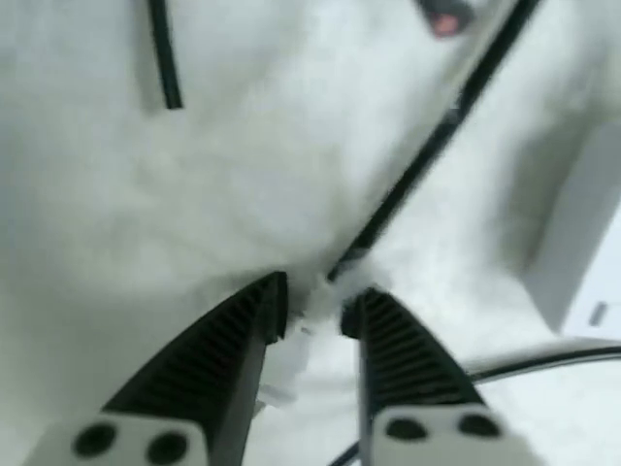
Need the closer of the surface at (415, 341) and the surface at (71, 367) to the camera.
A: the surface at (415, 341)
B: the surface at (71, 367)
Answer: A
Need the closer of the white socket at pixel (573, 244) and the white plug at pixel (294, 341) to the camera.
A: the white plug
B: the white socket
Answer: B
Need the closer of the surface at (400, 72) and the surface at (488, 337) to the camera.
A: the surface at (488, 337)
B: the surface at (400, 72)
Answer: B
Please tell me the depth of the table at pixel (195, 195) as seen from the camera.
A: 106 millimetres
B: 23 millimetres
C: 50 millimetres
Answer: A
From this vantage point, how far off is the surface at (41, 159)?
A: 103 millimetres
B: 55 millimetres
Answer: A
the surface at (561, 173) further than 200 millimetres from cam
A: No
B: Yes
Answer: A
